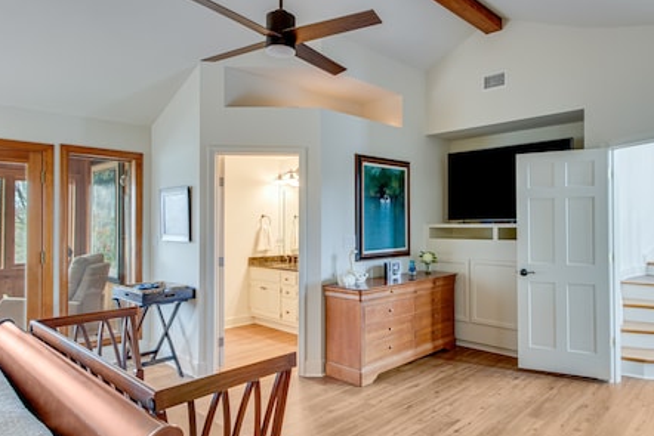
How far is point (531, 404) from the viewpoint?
10.8ft

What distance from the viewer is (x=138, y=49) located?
3.85 meters

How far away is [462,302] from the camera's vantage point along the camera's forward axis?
16.0 ft

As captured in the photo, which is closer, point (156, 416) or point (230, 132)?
point (156, 416)

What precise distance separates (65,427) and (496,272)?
4021 millimetres

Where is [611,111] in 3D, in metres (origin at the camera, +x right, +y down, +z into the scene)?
(2.46, -0.92, 3.63)

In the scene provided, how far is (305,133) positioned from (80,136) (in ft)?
7.17

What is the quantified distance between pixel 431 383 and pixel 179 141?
324cm

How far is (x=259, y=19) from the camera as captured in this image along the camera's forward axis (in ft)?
12.4

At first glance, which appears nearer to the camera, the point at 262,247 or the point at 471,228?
the point at 471,228

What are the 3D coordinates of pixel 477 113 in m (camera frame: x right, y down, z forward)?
(1.62, -1.13, 4.65)

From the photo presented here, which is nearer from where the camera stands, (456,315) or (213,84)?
(213,84)

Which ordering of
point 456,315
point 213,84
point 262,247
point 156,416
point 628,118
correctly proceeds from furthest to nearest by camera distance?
point 262,247 → point 456,315 → point 213,84 → point 628,118 → point 156,416

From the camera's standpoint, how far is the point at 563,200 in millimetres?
3853

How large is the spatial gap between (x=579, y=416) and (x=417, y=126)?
129 inches

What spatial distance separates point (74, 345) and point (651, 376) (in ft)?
14.2

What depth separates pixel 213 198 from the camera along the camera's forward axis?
13.7 ft

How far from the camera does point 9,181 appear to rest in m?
4.23

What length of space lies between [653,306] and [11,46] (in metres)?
6.07

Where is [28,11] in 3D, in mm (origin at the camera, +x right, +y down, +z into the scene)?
(-2020, -1420, 3282)

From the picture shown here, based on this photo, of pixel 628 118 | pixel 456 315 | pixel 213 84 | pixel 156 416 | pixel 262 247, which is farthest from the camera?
pixel 262 247

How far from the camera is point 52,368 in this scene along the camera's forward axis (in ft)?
5.92

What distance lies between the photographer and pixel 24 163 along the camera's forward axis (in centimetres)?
428
